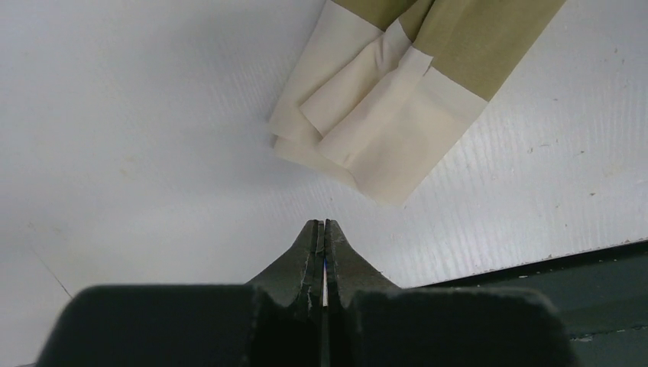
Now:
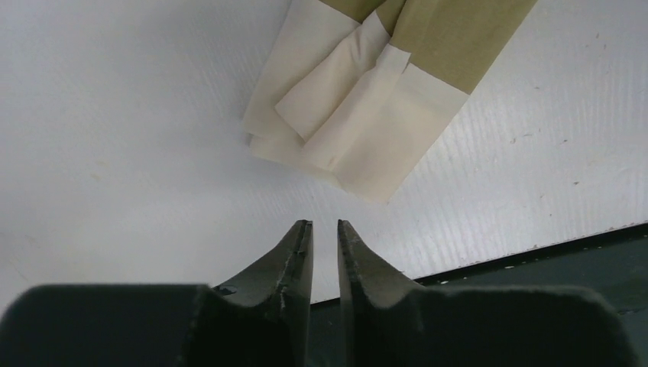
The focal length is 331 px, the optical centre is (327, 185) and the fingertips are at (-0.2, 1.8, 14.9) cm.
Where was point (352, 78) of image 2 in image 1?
[374, 79]
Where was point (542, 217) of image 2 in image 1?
[557, 227]
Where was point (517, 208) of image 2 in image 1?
[532, 217]
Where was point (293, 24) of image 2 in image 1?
[322, 30]
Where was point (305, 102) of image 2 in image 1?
[328, 102]
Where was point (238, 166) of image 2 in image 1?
[261, 166]
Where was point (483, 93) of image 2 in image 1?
[501, 103]
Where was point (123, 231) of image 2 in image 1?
[146, 227]
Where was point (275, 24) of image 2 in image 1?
[304, 30]
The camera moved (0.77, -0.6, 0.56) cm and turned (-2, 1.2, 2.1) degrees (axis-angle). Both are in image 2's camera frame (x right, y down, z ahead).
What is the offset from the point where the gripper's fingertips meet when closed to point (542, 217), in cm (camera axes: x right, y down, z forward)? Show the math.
Match in image 1: (557, 227)
Lens distortion: small
Corrected for the turn = (557, 227) rotated by (2, -1.2, -2.1) degrees = (547, 207)
Disparity in y = 207 − 217 = -10 px
Pixels from centre = 207 − 185 = 22 px
Depth = (focal length × move down − pixels from centre × move ahead) / disparity = (331 × (-0.6) − 22 × 0.56) / (-10) = (-198.6 − 12.32) / (-10) = -210.92 / (-10) = 21.1 cm
Right of the camera ≈ 14.0 cm
Down from the camera ≈ 2.1 cm
From the fingertips = (right, down, depth) − fingertips = (14.0, 2.1, 21.1) − (-0.2, 1.8, 14.9) = (14.2, 0.3, 6.2) cm
Between the fingers? no
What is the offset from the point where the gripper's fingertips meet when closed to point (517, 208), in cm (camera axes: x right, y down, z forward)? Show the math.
Match in image 1: (532, 217)
Lens distortion: small
Corrected for the turn = (532, 217) rotated by (2, -1.2, -2.1) degrees = (523, 198)
Disparity in y = 198 − 208 = -10 px
Pixels from centre = 198 − 185 = 13 px
Depth = (focal length × move down − pixels from centre × move ahead) / disparity = (331 × (-0.6) − 13 × 0.56) / (-10) = (-198.6 − 7.28) / (-10) = -205.88 / (-10) = 20.6 cm
Right of the camera ≈ 12.1 cm
Down from the camera ≈ 1.4 cm
From the fingertips = (right, down, depth) − fingertips = (12.1, 1.4, 20.6) − (-0.2, 1.8, 14.9) = (12.3, -0.4, 5.7) cm
Between the fingers? no
